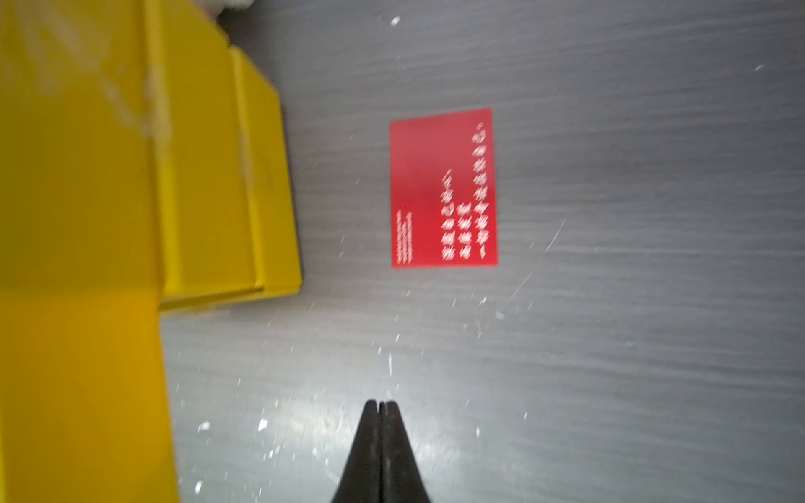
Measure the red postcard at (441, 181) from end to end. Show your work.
Real size ≈ 13.9 cm
Opposite edges: (439, 115), (445, 266)
Size in pixels = √((445 − 439)² + (266 − 115)²) = 151 px
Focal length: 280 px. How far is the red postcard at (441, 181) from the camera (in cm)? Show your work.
Depth = focal length × real size ÷ size in pixels = 280 × 13.9 ÷ 151 = 25.8 cm
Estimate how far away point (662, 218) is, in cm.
22.6
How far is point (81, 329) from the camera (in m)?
0.11
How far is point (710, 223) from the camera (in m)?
0.22
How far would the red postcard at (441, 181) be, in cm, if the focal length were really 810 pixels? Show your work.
Depth = focal length × real size ÷ size in pixels = 810 × 13.9 ÷ 151 = 74.6 cm
